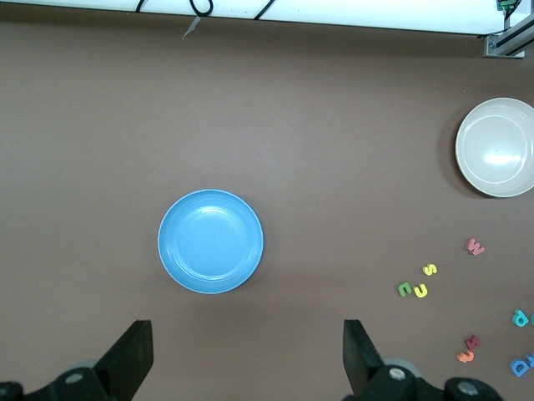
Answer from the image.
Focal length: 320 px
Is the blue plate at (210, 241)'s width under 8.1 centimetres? No.
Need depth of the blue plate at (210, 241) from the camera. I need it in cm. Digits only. 62.7
